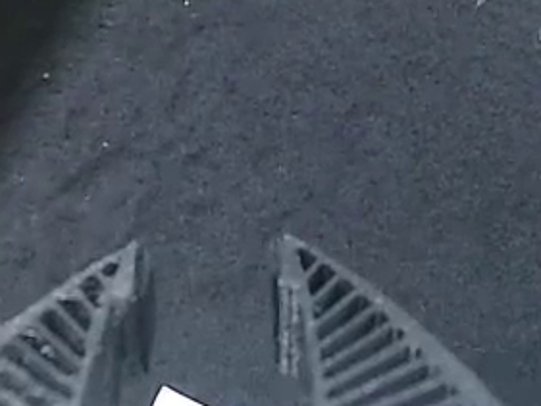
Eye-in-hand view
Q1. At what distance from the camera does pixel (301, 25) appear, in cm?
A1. Depth: 30.0 centimeters.

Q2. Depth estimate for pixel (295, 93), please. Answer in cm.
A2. 28.8 centimeters, roughly.

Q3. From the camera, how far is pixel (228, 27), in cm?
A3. Estimated at 29.6 centimeters.

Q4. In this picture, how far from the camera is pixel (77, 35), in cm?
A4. About 28.8 centimeters from the camera.

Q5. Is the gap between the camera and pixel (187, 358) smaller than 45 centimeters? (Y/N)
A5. Y.

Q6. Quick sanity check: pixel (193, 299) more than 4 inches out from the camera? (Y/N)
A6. Y.

